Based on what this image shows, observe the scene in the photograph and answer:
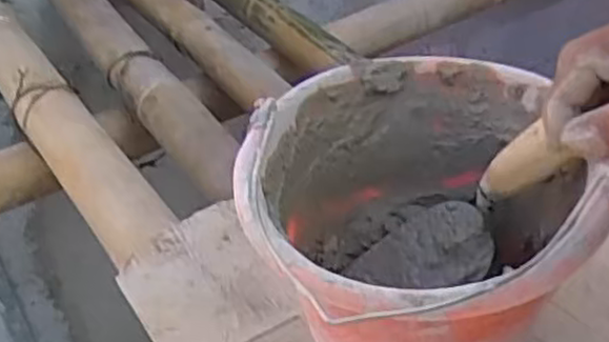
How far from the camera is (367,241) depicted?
612 millimetres

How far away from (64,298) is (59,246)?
0.14 m

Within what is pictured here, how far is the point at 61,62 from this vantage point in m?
1.39

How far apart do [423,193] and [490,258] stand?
0.339ft

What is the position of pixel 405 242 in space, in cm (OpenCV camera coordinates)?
(7.7, 5.4, 57.8)

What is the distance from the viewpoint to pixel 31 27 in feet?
4.36

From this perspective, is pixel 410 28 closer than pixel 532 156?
No

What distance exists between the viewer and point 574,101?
1.070 ft

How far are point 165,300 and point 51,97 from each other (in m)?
0.42

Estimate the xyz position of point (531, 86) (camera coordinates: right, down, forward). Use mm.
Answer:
(161, -60, 541)

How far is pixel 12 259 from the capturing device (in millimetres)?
1510

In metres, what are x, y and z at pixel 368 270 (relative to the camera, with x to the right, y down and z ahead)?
(0.049, 0.077, 0.582)

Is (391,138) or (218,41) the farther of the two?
(218,41)

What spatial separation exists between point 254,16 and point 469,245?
2.099 ft

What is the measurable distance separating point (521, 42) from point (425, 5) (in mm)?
715

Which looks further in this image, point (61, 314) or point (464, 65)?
point (61, 314)

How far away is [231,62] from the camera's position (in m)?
0.97

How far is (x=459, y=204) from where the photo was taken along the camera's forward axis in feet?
1.86

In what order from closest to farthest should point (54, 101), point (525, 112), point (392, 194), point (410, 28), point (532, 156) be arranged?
point (532, 156), point (525, 112), point (392, 194), point (54, 101), point (410, 28)

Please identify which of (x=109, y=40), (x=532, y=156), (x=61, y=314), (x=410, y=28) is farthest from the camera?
(x=61, y=314)

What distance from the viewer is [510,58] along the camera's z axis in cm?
179.3

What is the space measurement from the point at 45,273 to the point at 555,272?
1.35 metres

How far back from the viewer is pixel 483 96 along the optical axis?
1.876 feet
